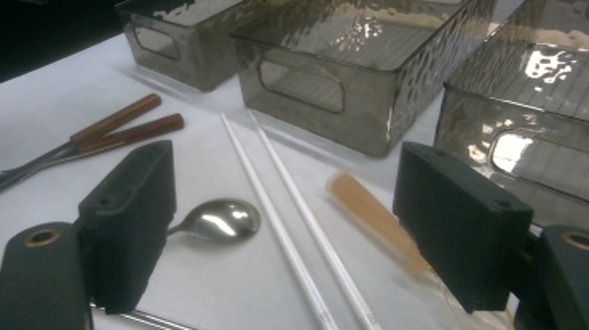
### Pushed sideways the short way to the frame's border, which border does the wooden handle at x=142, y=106 hit, left or right?
[1] right [2] left
[2]

### For a person standing where the camera is and facing the same way, which hand, left or right, is farther from the wooden handle?
[1] left [2] right
[2]

